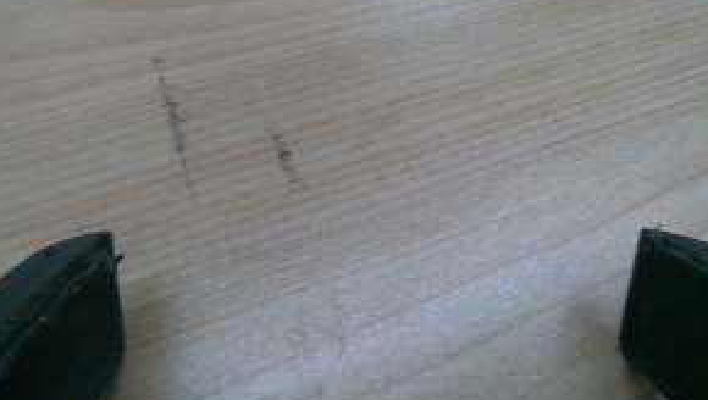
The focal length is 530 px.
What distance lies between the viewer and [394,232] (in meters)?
0.108

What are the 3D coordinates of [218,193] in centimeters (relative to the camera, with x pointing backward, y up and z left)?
(-11.1, 0.1, 2.9)

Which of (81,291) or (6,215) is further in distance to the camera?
(6,215)

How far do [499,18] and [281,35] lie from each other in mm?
55

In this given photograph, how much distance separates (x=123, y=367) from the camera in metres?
0.093

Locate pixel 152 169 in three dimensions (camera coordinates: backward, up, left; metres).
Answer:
(-0.113, 0.007, 0.044)

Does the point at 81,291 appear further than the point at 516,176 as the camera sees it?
No

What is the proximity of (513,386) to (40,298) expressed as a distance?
0.078m

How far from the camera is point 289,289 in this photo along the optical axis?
10.2 cm

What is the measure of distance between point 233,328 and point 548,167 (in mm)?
74

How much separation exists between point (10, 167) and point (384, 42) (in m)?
0.092

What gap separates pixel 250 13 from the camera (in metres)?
0.137

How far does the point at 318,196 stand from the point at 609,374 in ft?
0.209

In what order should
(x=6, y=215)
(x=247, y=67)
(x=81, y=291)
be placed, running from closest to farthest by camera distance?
(x=81, y=291) → (x=6, y=215) → (x=247, y=67)

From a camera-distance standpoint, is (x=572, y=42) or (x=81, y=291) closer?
(x=81, y=291)

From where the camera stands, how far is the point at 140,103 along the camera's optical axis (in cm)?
12.2

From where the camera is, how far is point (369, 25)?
13.6 centimetres

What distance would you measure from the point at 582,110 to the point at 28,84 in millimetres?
131

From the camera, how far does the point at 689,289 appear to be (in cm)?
7.6

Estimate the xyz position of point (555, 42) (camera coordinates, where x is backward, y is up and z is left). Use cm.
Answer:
(-13.5, 3.9, -4.9)

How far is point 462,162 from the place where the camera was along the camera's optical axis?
0.117m

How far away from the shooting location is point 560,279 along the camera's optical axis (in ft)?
0.346

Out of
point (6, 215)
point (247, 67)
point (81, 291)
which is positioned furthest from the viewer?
point (247, 67)
